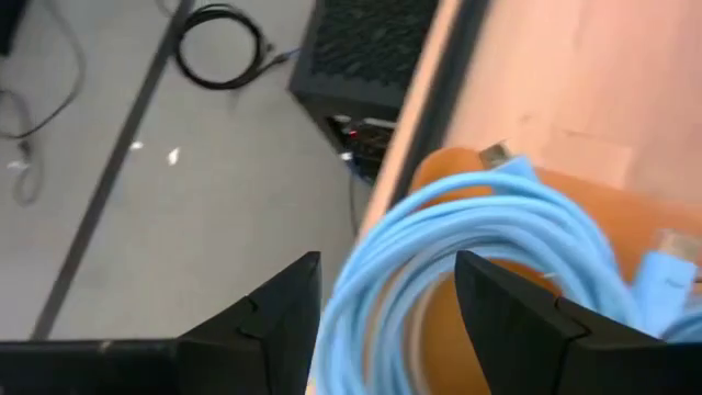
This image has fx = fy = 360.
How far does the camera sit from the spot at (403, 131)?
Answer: 24.3 centimetres.
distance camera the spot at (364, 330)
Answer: 15.1 centimetres.
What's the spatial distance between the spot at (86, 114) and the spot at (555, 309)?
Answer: 170.2 centimetres.
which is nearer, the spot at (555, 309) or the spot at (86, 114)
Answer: The spot at (555, 309).
